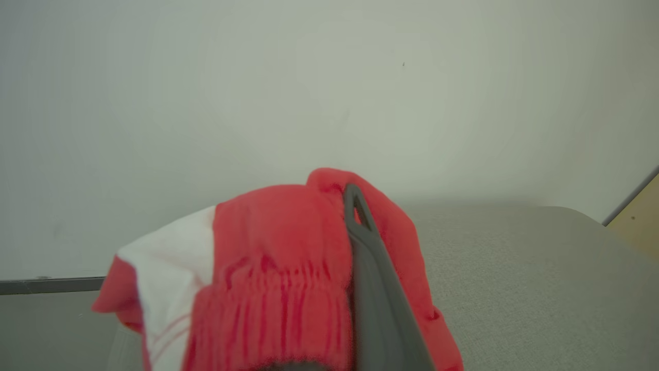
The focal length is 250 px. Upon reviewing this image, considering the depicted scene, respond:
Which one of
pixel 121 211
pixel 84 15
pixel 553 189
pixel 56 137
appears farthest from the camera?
pixel 553 189

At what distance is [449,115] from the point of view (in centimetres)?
44.3

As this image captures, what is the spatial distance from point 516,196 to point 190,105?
69.5 cm

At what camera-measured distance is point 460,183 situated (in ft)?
1.789

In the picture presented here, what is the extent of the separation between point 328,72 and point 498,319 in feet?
1.342

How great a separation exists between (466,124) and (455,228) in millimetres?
189

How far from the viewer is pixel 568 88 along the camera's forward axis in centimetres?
44.0

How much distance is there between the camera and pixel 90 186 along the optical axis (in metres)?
0.436

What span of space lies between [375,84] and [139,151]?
0.398 m

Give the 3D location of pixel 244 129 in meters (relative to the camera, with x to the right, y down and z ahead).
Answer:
(-0.141, -0.087, 0.416)

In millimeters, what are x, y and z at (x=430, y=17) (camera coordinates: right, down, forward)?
(138, -228, 345)

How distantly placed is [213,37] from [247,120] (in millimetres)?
121

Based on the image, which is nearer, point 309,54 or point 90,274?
point 309,54

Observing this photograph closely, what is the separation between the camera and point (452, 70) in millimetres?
395

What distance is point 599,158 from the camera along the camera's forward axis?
54.6 centimetres

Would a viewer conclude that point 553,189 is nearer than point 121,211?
No

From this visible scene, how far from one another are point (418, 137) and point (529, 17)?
0.763 ft

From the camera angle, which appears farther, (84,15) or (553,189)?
(553,189)

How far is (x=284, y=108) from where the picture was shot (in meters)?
0.403

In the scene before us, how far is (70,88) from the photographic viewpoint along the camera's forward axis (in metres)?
0.334

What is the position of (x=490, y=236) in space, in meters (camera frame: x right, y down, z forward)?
(0.284, 0.097, 0.446)

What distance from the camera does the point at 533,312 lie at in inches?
13.37

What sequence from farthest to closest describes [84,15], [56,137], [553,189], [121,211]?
[553,189] > [121,211] > [56,137] > [84,15]
